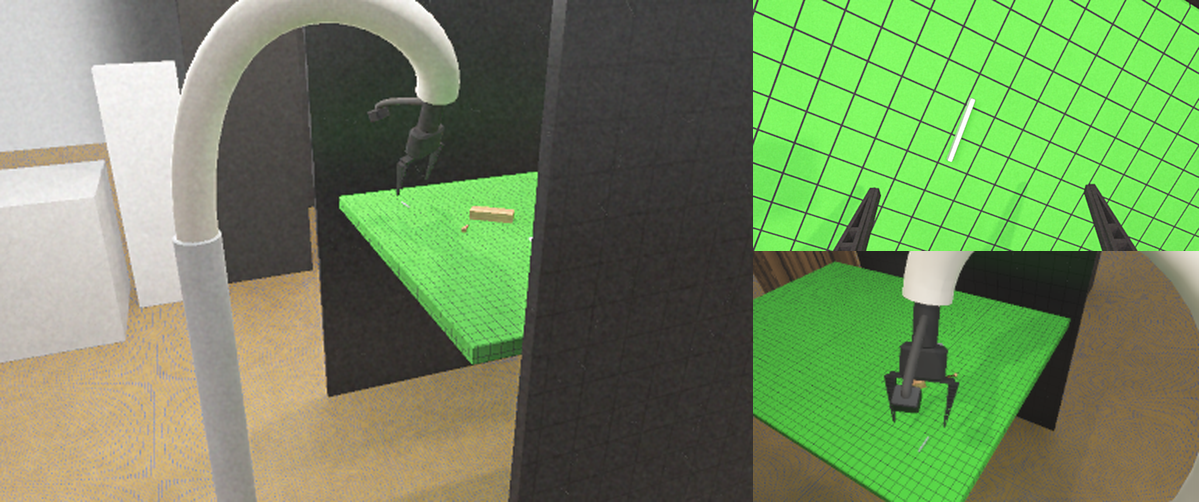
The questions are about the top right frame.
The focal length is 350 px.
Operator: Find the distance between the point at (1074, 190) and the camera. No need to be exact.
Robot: About 0.21 meters.
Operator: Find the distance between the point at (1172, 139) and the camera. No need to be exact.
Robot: About 0.21 meters.
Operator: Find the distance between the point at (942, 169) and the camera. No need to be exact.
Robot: About 0.20 meters.
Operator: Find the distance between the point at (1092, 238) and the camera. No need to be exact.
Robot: About 0.22 meters.
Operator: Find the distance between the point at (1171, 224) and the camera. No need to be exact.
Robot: About 0.23 meters.
